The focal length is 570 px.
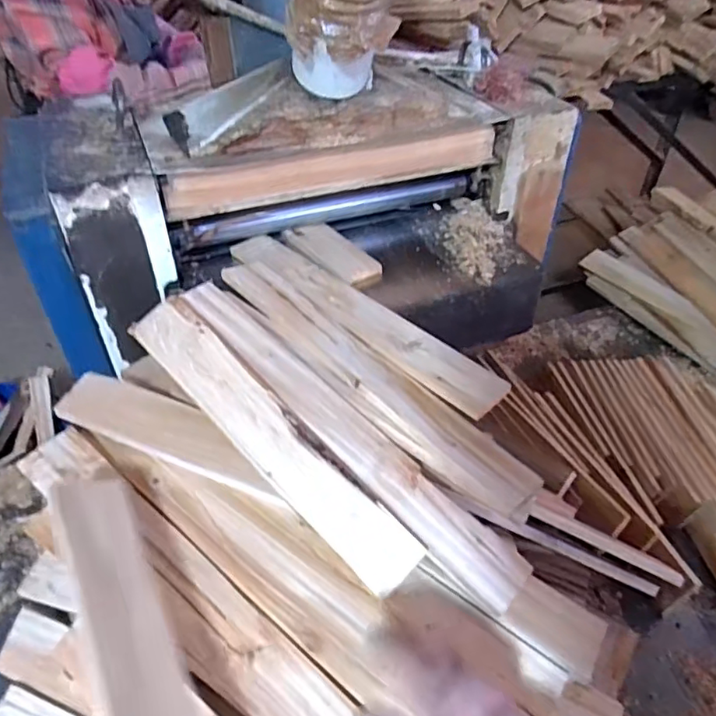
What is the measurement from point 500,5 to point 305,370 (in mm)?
1152

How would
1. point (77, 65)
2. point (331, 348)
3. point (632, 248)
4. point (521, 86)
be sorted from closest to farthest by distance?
point (331, 348) → point (521, 86) → point (77, 65) → point (632, 248)

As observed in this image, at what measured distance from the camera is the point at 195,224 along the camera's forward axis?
83.1 centimetres

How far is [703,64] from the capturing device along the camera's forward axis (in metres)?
1.536

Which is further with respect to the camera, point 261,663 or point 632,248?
point 632,248

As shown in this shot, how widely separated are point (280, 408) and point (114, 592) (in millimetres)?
231

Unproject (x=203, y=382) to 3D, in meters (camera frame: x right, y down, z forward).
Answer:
(-0.169, 0.027, 0.627)

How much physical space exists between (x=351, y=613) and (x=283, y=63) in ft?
2.417

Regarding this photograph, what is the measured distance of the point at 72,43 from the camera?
1147 mm

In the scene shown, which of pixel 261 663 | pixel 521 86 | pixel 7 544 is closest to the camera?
pixel 261 663

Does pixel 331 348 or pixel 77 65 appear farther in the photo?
pixel 77 65

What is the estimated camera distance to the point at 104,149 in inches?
30.85

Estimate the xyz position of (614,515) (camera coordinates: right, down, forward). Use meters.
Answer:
(0.340, 0.209, 0.758)

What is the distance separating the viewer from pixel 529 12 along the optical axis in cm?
134.1

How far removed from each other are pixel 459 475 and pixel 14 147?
0.785 meters

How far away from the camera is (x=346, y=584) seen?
0.568 m

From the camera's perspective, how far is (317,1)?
67.3 cm

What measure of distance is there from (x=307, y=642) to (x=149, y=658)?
154 mm

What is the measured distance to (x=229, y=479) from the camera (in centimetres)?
63.7

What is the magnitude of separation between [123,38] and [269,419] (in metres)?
1.086

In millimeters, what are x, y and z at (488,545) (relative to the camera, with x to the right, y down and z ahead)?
(132, 191, 581)

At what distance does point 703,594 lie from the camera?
2.491ft
